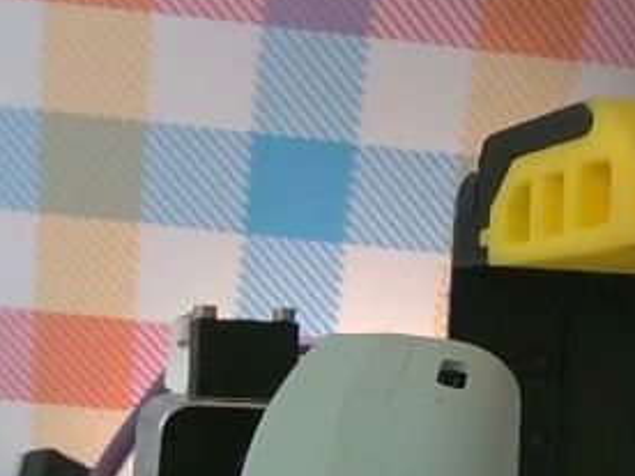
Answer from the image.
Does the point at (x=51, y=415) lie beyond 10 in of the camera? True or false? True.
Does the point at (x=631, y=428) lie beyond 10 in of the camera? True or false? False.
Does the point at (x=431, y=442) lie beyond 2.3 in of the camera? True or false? True.
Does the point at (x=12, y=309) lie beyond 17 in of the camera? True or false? True.
